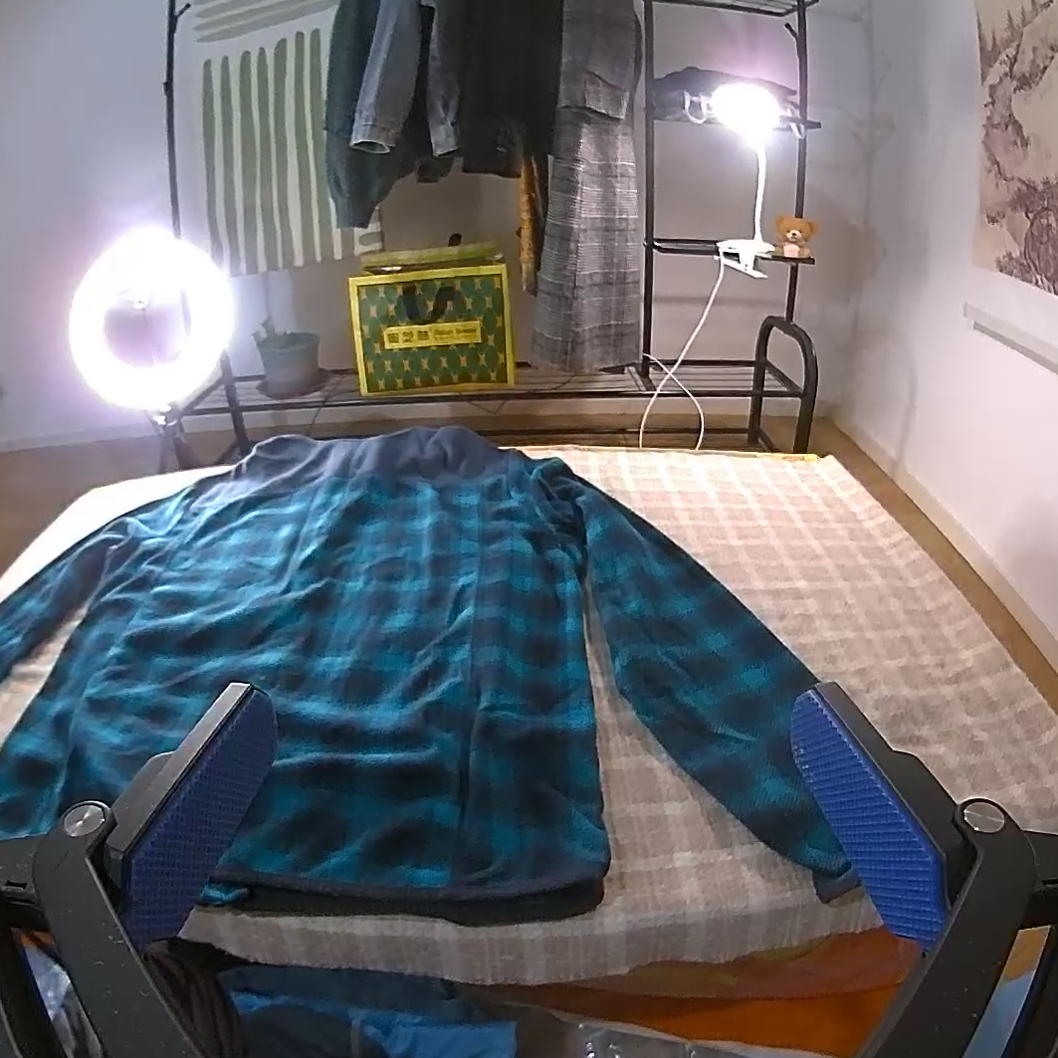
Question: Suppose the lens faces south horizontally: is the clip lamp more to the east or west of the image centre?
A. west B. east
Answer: A

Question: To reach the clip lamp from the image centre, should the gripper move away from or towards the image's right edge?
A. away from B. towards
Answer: B

